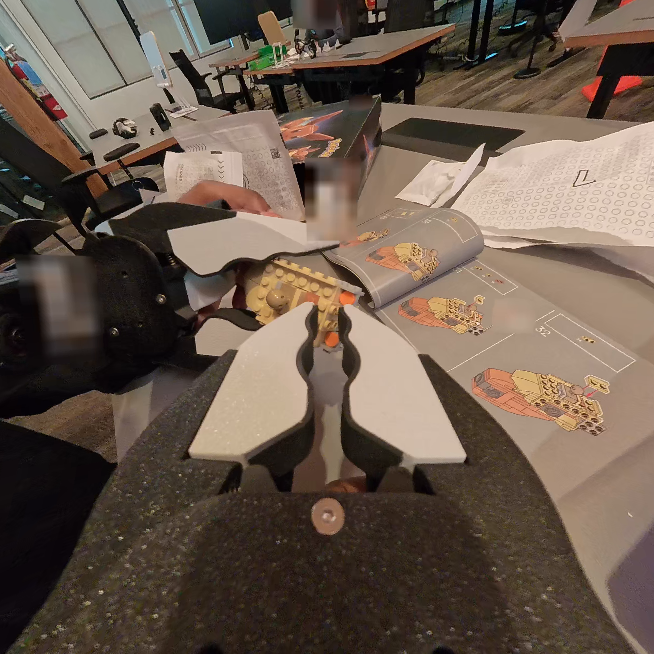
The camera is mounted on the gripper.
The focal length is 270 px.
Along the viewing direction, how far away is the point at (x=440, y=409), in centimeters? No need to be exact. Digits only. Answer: 8
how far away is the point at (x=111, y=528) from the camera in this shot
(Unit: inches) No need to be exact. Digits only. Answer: 2
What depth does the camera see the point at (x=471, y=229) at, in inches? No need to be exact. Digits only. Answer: 10
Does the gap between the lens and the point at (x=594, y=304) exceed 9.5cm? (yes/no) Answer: yes
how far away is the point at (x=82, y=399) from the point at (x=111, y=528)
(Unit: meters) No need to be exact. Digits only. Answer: 1.90
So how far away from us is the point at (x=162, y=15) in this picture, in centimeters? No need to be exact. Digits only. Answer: 482
